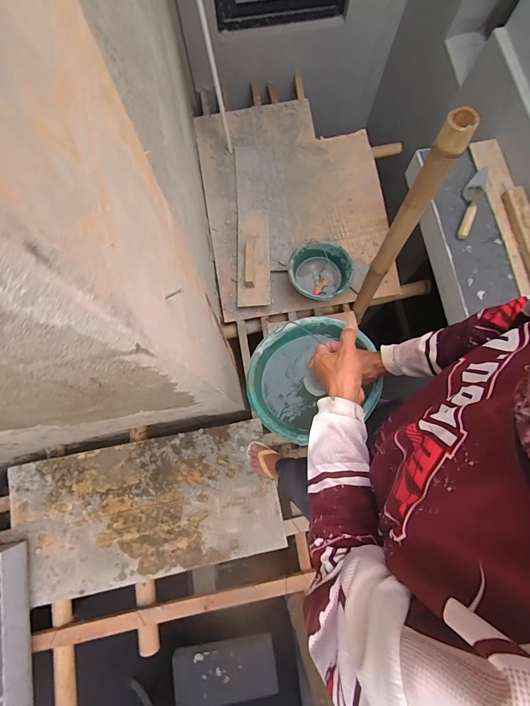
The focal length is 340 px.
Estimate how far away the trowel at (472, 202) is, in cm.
121.9
